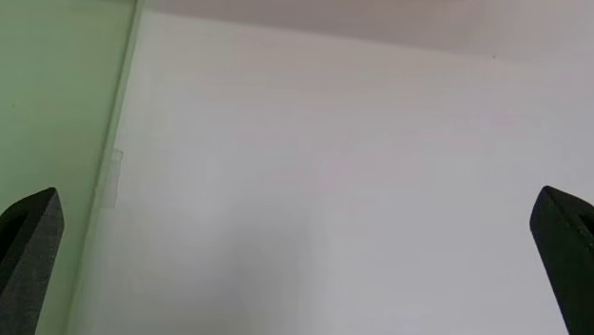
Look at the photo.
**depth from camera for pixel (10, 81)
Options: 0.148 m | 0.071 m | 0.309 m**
0.309 m

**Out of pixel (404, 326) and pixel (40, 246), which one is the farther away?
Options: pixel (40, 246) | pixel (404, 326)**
pixel (404, 326)

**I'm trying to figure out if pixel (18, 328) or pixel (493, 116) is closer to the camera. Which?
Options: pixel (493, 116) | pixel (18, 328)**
pixel (18, 328)

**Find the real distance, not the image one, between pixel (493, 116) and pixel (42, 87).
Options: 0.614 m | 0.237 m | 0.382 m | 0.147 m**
0.237 m

